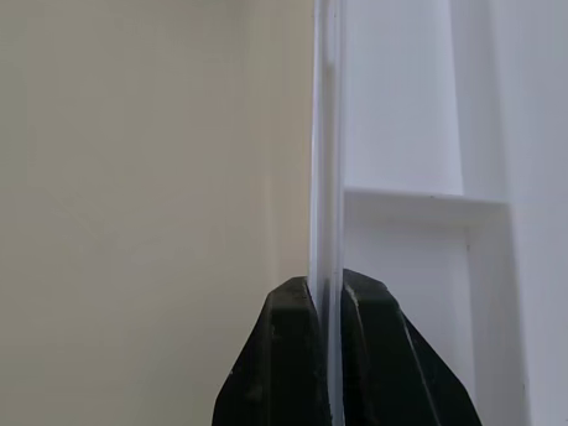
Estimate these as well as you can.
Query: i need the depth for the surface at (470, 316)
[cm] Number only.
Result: 11.3
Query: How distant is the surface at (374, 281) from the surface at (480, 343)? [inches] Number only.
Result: 1.7
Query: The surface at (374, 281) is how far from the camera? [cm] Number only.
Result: 8.6
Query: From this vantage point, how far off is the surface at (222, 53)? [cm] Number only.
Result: 13.2
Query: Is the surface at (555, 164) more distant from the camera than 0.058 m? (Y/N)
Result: Y
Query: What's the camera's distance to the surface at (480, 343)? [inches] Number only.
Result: 4.4
